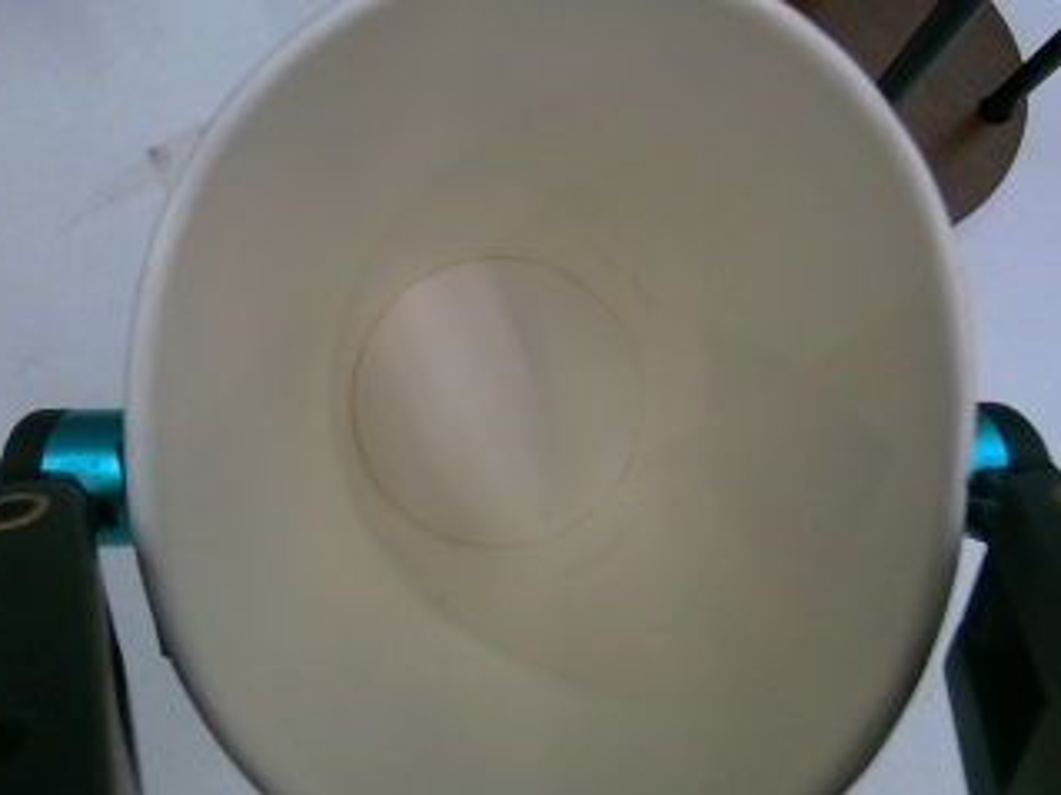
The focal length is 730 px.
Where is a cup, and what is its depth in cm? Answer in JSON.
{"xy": [537, 414], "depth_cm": 11.1}
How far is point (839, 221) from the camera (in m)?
0.078
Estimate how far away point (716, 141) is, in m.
0.081
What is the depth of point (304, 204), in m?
0.081
